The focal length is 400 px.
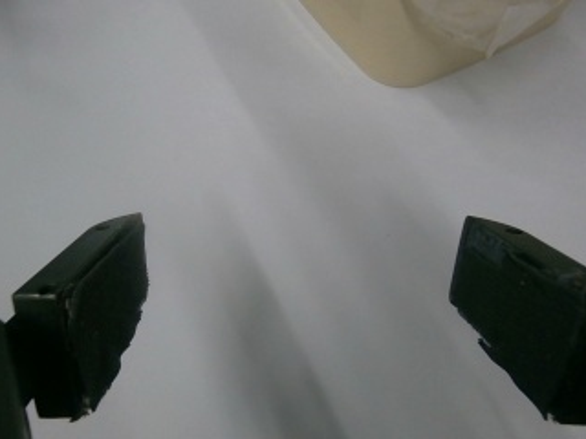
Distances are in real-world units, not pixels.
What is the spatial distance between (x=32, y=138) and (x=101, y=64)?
62mm

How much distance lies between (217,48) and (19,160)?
0.430ft

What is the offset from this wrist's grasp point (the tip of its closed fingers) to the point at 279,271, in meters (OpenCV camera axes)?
(-0.006, 0.018, 0.071)

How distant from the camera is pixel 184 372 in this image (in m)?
0.162

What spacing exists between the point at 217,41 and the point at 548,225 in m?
0.210

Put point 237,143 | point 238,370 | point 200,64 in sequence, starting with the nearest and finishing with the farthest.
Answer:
point 238,370
point 237,143
point 200,64

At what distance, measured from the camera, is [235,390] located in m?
0.161

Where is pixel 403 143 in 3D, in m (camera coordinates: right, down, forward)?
(0.058, -0.040, 0.217)

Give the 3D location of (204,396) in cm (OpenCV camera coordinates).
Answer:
(-3.6, 7.2, 15.9)

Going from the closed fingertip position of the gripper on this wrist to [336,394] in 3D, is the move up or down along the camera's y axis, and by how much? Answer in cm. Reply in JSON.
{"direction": "down", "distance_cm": 6.4}

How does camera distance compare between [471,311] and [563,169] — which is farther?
[563,169]

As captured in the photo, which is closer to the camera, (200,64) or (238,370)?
(238,370)

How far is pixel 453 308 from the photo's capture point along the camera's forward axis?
180 mm

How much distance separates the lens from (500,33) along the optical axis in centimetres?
18.6

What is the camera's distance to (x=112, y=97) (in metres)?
0.223

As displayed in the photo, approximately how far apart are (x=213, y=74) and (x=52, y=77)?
98mm

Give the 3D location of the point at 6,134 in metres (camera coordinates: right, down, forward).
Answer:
(-0.161, -0.048, 0.209)

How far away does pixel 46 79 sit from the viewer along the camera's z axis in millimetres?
227

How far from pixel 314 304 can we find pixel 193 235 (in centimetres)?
6.6

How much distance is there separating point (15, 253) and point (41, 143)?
6.5 cm

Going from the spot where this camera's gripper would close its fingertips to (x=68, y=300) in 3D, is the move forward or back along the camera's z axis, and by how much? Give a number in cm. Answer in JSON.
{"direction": "back", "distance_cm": 5.8}

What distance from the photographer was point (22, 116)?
21.5 centimetres

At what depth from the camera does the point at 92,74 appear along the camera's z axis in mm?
230

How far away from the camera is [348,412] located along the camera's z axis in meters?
0.160

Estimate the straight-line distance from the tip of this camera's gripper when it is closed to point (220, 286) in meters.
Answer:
0.077

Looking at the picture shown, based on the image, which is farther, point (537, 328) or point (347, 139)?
point (347, 139)

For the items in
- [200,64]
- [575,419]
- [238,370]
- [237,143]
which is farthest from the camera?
[200,64]
